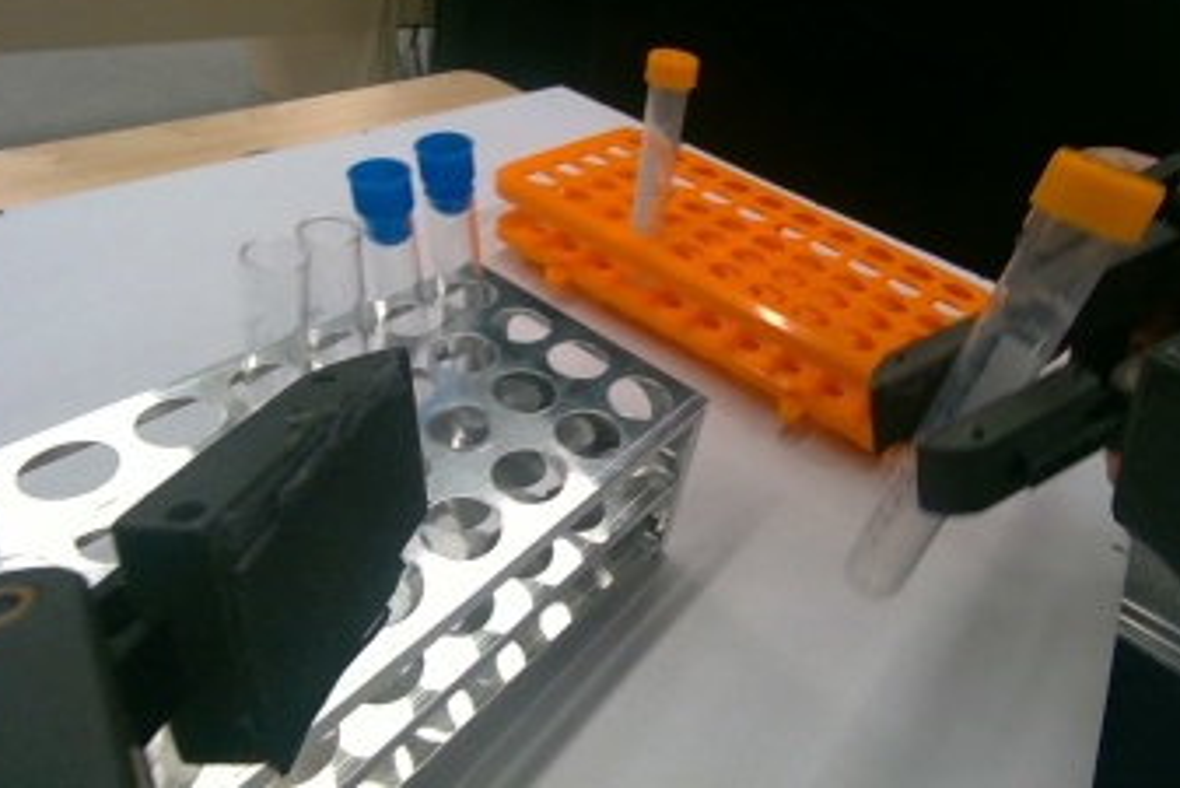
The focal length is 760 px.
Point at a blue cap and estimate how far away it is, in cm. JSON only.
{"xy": [376, 176], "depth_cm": 19.9}
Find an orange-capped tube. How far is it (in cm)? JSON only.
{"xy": [670, 71], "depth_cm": 31.4}
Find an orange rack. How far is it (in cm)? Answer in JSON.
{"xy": [765, 281], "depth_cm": 35.1}
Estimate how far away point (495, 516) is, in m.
0.182
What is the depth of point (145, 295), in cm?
32.4
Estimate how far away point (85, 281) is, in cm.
32.2
